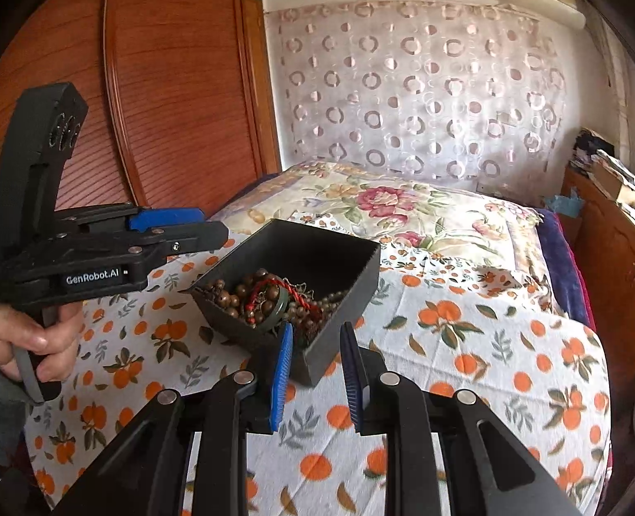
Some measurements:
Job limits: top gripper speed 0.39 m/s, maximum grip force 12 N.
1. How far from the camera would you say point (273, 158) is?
217.0 cm
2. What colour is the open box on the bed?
Dark grey or black
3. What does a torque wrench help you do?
It helps you tighten a bolt to a set torque.
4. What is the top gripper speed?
The top gripper speed is 0.39 m/s.
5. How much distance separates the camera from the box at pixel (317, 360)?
16.3 cm
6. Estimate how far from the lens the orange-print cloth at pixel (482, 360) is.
17.2 cm
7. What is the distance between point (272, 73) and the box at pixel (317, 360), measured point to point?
241.7 cm
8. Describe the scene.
A hand-held gripper is seen over a bed in a bedroom, with a second device held by a person's hand at the left. An open container of beaded items rests on a fruit-patterned cloth. Behind the bed are a patterned sheer curtain and a wooden wardrobe.
